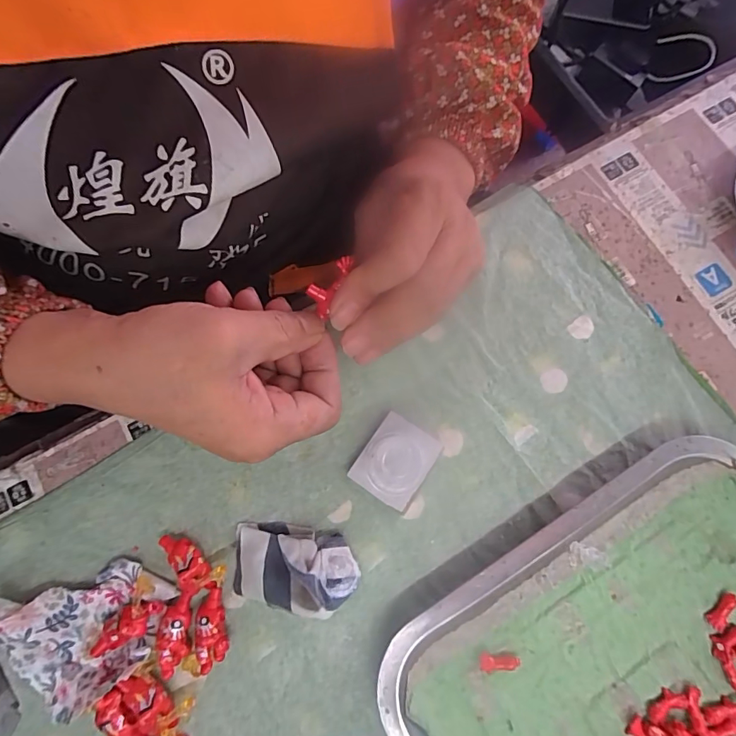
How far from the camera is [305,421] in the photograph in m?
0.227

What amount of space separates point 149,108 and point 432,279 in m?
0.165

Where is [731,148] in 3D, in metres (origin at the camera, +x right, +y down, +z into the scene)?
(0.276, -0.166, 0.349)

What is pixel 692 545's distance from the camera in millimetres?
280

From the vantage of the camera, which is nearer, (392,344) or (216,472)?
(392,344)

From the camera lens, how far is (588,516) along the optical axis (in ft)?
0.879

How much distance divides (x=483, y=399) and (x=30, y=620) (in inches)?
11.75

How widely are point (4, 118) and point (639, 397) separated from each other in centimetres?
37.3

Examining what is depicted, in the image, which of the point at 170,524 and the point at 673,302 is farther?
the point at 673,302

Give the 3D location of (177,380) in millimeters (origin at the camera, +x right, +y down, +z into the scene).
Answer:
(-80, 5, 194)

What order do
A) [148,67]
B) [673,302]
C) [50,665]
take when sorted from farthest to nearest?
[673,302] > [50,665] > [148,67]

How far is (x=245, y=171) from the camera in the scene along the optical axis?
0.244 m

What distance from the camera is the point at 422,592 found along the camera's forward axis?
280 millimetres

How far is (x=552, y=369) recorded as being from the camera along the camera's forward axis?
0.310m

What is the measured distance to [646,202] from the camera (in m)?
0.337

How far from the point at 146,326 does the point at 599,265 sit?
0.294 metres

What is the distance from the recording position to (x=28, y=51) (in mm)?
182

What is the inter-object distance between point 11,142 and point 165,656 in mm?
270

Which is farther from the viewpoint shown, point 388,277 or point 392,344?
point 392,344

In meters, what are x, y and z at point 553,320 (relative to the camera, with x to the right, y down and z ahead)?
(0.128, -0.032, 0.318)

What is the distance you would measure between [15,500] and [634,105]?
0.846 m

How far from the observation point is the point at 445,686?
267 millimetres

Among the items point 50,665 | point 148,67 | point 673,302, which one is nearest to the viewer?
point 148,67
